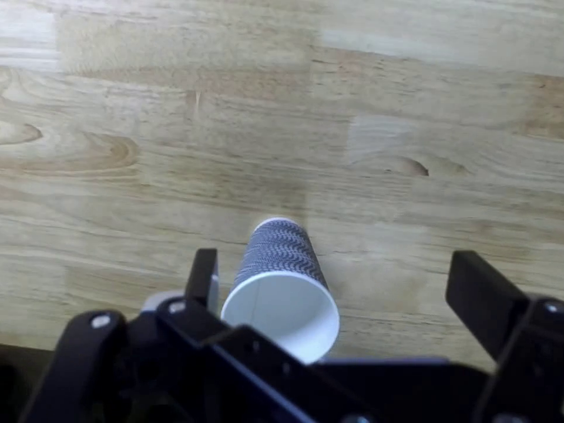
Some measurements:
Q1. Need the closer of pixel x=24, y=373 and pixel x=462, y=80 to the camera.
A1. pixel x=462, y=80

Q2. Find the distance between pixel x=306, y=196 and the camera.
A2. 0.426 meters

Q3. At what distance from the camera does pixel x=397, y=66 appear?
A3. 0.383 meters

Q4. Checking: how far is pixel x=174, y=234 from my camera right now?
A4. 0.442 meters

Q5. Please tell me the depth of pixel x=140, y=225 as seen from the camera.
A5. 0.438 meters

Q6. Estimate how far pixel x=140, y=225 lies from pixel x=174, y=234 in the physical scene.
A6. 0.036 meters

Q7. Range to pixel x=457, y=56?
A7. 0.381 meters

